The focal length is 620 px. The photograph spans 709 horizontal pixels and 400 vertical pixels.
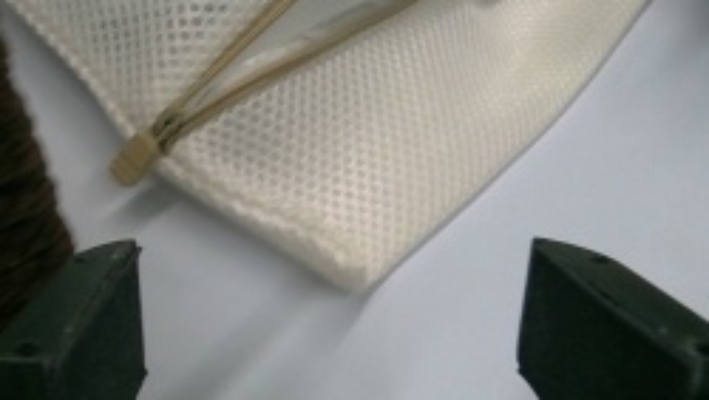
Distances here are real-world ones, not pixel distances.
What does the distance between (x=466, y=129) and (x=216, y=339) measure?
12.0cm

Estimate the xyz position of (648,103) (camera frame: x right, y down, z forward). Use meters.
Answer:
(0.113, -0.037, 0.262)

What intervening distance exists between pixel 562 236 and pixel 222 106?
119 millimetres

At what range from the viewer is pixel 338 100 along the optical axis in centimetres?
22.3

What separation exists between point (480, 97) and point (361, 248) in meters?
0.09

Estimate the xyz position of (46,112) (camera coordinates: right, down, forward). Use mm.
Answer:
(-103, -30, 196)

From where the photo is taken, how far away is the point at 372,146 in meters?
0.21

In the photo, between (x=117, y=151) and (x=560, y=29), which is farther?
(x=560, y=29)

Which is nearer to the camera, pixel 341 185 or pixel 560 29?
pixel 341 185

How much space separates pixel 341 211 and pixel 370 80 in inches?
2.44

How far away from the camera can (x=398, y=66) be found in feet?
0.79

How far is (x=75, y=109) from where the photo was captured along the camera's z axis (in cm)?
19.9

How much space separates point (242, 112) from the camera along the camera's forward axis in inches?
8.13

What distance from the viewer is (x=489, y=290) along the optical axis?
0.19m

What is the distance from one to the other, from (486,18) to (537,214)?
97 millimetres

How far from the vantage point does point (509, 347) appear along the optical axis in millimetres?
181

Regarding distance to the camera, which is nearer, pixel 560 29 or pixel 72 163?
pixel 72 163

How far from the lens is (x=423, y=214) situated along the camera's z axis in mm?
202

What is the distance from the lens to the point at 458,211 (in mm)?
209

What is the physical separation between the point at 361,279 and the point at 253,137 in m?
0.06

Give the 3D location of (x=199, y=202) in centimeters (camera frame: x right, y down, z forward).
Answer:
(-4.8, 0.1, 18.7)
